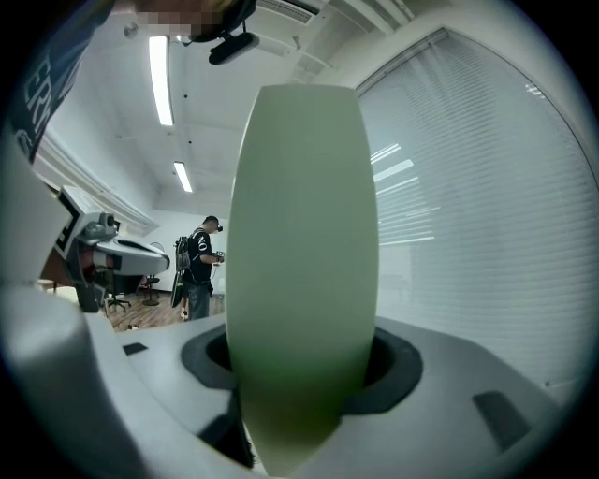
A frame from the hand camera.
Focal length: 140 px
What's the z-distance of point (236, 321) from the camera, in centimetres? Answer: Approximately 6.2 centimetres.
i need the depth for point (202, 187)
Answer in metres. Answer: Roughly 3.683 metres from the viewpoint.
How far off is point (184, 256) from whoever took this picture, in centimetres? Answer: Roughly 133.3 centimetres from the viewpoint.
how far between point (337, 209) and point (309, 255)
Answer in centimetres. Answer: They're about 2.7 centimetres apart.
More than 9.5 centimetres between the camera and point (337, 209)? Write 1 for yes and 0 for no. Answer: 0
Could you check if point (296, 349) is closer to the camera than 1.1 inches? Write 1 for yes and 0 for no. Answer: 0
